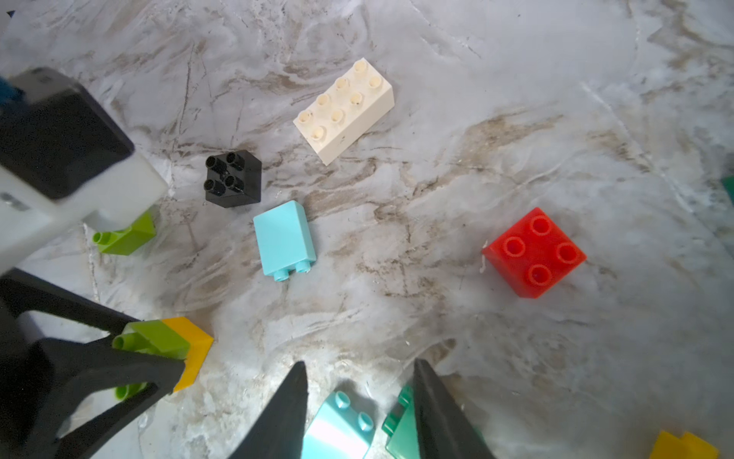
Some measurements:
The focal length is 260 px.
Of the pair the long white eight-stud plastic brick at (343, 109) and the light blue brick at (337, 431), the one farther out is the long white eight-stud plastic brick.
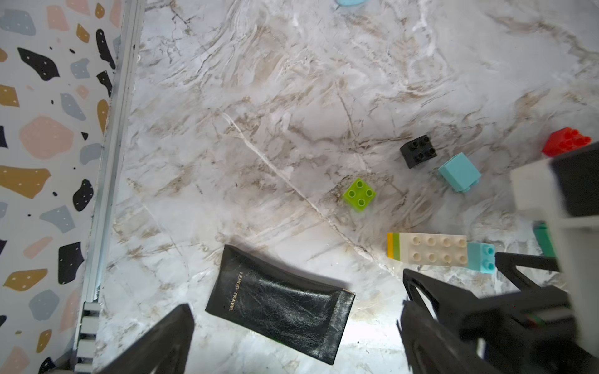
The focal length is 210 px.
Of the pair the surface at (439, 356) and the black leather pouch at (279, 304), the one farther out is the black leather pouch at (279, 304).
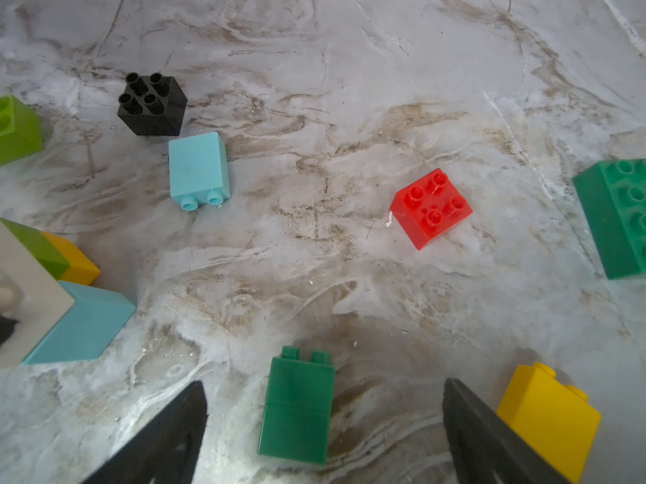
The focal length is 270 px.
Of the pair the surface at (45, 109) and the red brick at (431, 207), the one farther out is the surface at (45, 109).
